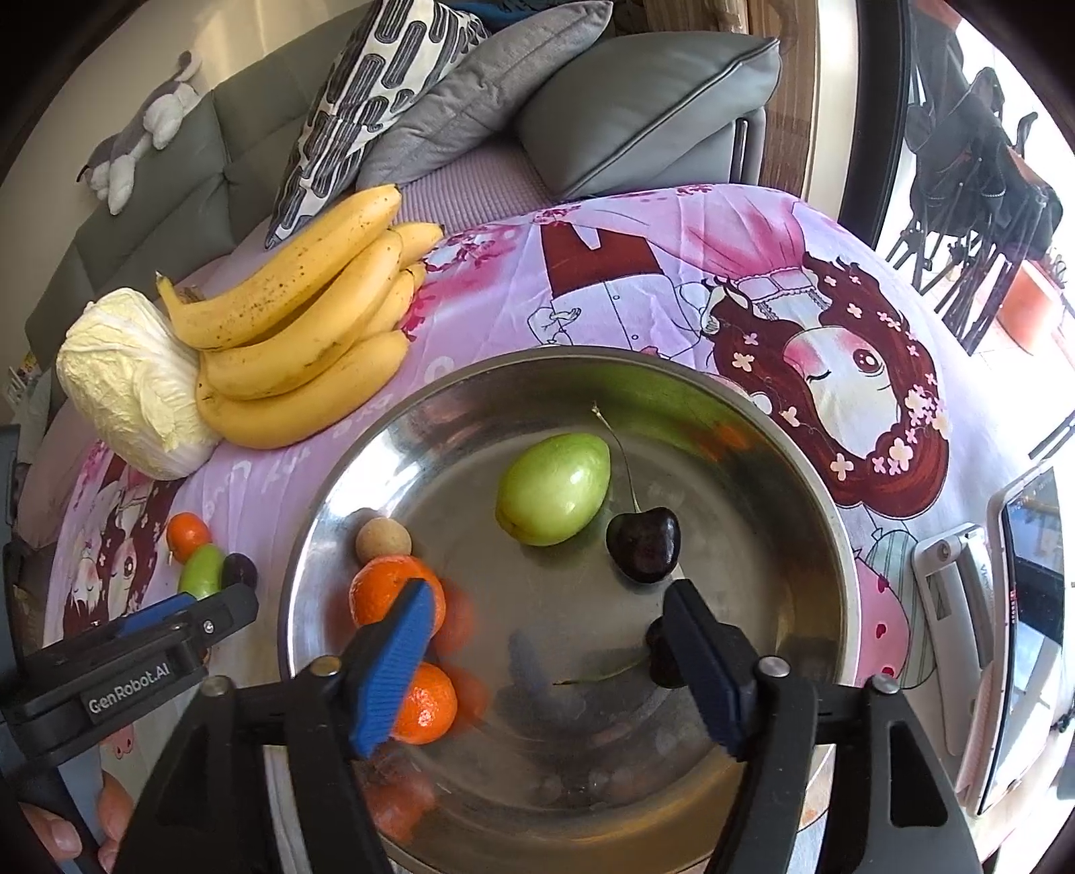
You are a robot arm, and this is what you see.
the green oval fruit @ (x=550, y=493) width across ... 0.042 meters.
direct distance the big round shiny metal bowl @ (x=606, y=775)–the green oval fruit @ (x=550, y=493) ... 0.116 meters.
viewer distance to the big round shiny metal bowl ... 0.130 meters.
